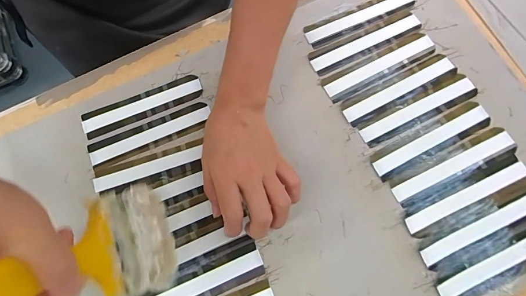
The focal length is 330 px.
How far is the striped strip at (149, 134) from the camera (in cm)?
37.7
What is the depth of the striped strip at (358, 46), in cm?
40.4
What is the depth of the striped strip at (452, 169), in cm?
35.4
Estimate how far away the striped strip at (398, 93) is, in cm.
38.3
